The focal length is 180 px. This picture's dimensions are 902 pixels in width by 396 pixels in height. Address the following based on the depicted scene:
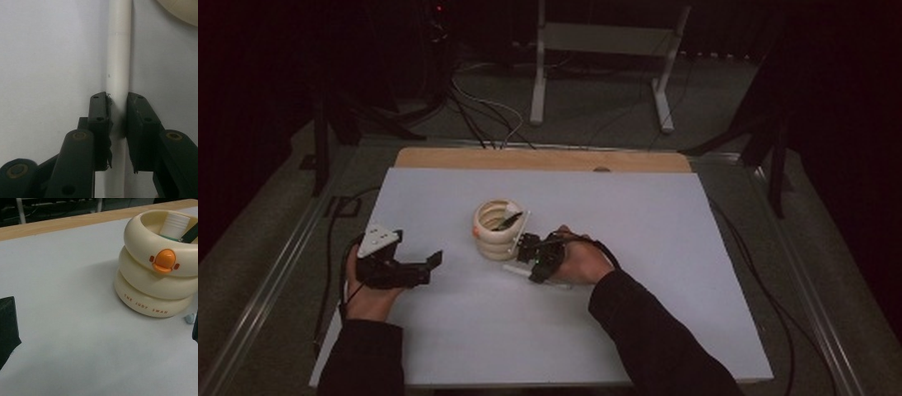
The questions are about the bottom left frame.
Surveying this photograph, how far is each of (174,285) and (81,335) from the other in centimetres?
11.0

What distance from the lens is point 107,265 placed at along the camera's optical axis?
0.966 feet

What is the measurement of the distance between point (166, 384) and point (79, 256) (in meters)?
0.22

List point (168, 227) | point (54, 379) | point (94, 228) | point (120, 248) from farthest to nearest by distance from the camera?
point (94, 228) → point (120, 248) → point (168, 227) → point (54, 379)

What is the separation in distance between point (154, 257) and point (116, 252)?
164mm

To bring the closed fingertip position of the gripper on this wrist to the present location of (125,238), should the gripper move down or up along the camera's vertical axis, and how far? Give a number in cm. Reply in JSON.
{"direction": "up", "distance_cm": 7.0}

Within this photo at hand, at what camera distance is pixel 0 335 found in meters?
0.07

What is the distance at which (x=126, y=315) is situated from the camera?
227 millimetres

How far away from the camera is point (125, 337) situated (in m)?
0.20

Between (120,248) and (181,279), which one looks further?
(120,248)

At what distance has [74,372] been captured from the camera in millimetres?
172

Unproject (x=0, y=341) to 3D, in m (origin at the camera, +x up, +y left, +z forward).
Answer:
(-0.019, 0.042, 0.073)

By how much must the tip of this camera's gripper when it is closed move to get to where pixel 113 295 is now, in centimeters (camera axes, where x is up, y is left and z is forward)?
(0.9, -1.7, 13.4)

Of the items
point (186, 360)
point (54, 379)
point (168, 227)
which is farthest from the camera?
point (168, 227)

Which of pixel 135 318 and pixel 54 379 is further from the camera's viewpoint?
pixel 135 318

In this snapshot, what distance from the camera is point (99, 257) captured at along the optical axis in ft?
1.01

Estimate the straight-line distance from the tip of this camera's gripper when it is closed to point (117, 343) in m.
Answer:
0.10

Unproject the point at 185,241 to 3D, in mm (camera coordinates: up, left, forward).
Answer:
(61, -95, 202)

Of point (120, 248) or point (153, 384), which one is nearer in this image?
point (153, 384)

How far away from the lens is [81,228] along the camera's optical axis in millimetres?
376

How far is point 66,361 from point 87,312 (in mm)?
68

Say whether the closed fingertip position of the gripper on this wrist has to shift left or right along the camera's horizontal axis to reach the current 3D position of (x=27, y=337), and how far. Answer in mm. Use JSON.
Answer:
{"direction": "left", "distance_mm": 81}

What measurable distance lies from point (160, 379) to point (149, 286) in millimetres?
92

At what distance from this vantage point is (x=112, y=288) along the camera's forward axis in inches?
10.18

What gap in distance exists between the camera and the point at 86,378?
0.556ft

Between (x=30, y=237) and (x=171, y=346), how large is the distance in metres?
0.30

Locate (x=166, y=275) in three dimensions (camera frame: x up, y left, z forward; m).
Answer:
(0.021, -0.064, 0.175)
